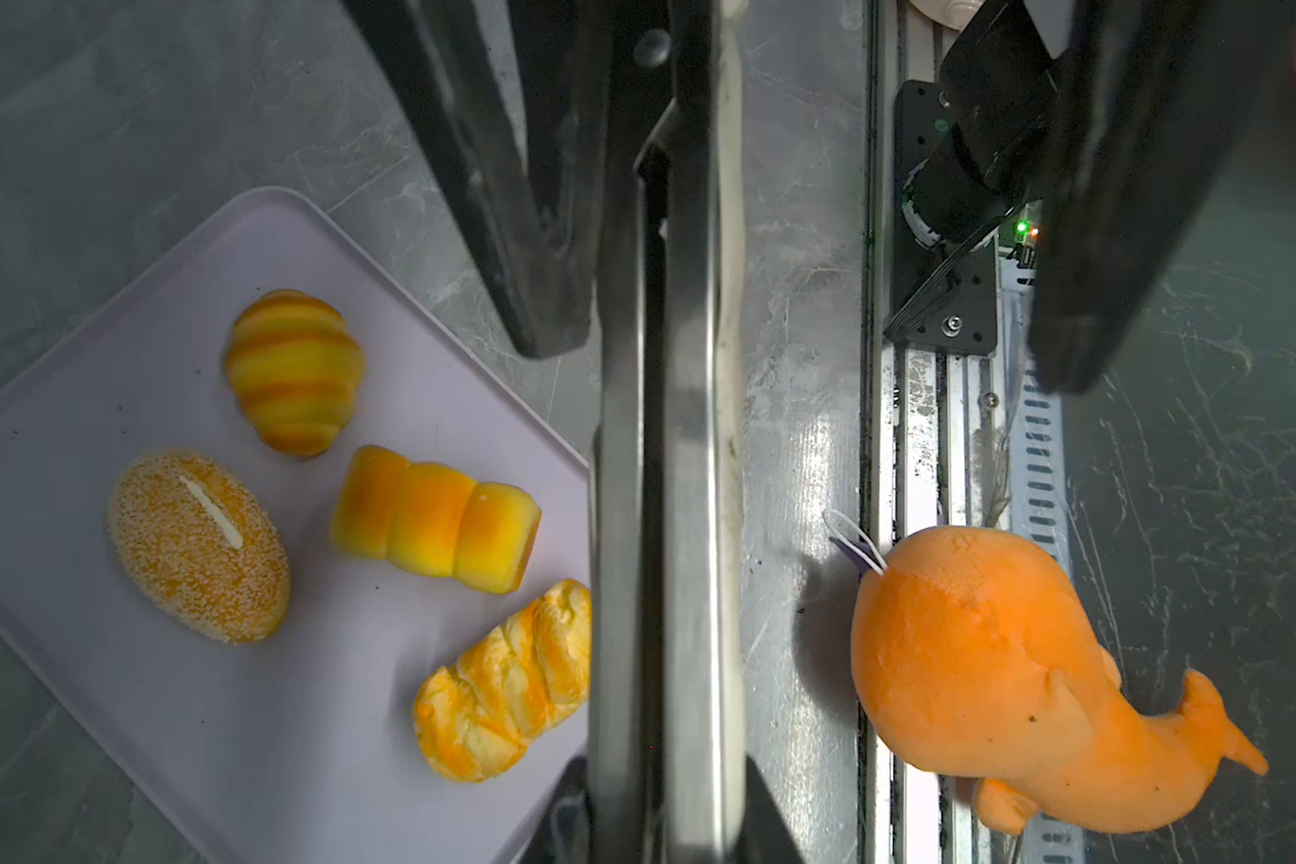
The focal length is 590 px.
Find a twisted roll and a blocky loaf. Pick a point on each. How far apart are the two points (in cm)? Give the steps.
Twisted roll: pixel (501, 682), depth ≈ 29.5 cm
Blocky loaf: pixel (436, 519), depth ≈ 28.2 cm
Difference in the image plane ≈ 8.3 cm
Depth difference = 29.5 − 28.2 = 1.3 cm
Distance = √(difference in the image plane² + depth difference²) = √(8.3² + 1.3²) = 8.4 cm
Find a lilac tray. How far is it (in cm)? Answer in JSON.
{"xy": [65, 434], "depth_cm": 34.0}
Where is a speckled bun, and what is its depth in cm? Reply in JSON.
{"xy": [196, 548], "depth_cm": 29.0}
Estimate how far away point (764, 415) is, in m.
0.387
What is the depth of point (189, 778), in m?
0.311
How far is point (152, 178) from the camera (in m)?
0.381
